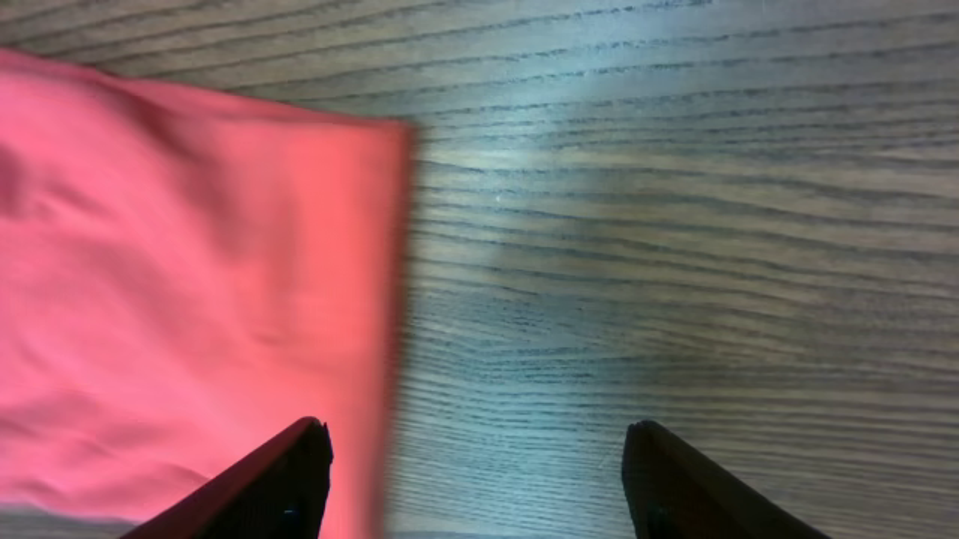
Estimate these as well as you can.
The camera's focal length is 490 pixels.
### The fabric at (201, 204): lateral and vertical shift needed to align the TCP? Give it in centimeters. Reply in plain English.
Adjust 11.2 centimeters to the left and 1.3 centimeters up.

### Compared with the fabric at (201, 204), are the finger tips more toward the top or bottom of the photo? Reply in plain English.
The finger tips are nearer the bottom of the photo than the fabric at (201, 204).

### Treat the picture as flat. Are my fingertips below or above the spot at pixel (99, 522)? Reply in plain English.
In the picture, the fingertips are above the spot at pixel (99, 522).

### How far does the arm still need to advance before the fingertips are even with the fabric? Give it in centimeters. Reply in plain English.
11.7 centimeters forward.

